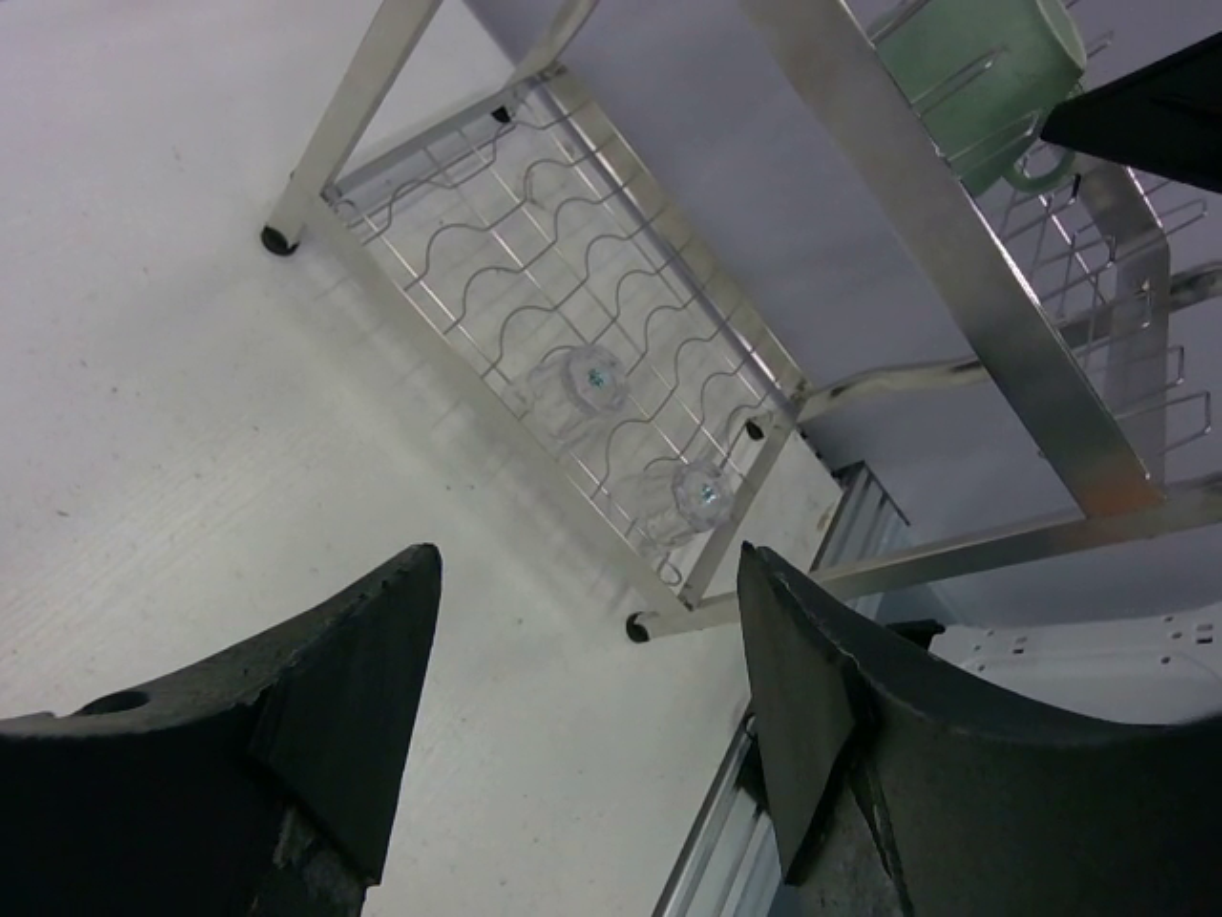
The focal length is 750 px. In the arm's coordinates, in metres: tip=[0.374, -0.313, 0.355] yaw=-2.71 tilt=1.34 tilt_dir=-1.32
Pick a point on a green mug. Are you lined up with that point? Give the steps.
Green mug: pixel (982, 67)
Going straight down, the gripper lands at: (222, 726)
Error right in the image ≈ 0.160 m
Error up in the image ≈ 0.231 m
Image right, in the arm's axes = (cos(yaw), sin(yaw)) = (cos(-2.71), sin(-2.71)) = (-0.908, -0.418)
Image up, in the arm's axes = (-sin(yaw), cos(yaw)) = (0.418, -0.908)
Move = error right * image right + error up * image up = 0.160 * (-0.908, -0.418) + 0.231 * (0.418, -0.908) = (-0.049, -0.277) m
New position = tip + move = (0.374, -0.313) + (-0.049, -0.277) = (0.325, -0.590) m
Length of the move = sqrt((-0.049)^2 + (-0.277)^2) = 0.281 m
Lined up (within 0.02 m)? 0.281 >= 0.02, so no
